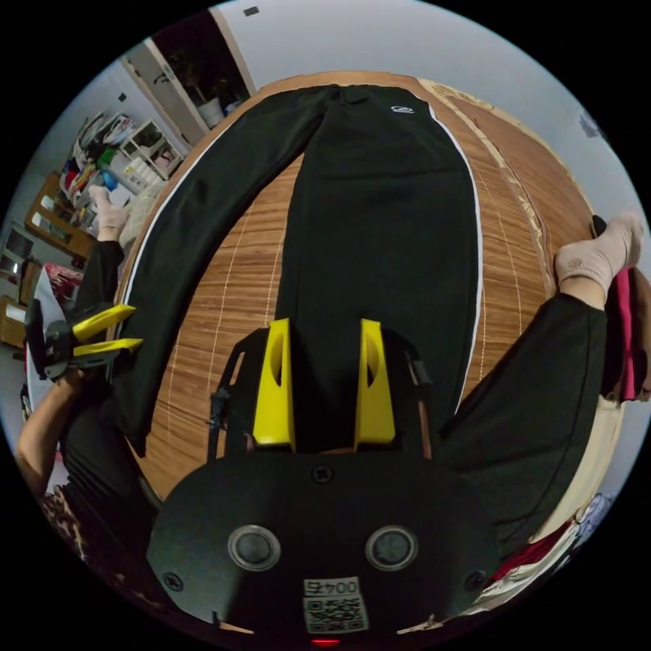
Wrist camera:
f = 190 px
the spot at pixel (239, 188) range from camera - 9.2 inches
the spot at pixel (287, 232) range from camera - 8.4 inches
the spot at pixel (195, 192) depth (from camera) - 9.7 inches
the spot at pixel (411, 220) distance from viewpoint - 7.5 inches
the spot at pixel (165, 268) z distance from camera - 8.9 inches
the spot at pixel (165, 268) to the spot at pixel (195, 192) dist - 6.3 inches
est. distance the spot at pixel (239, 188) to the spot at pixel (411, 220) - 10.4 inches
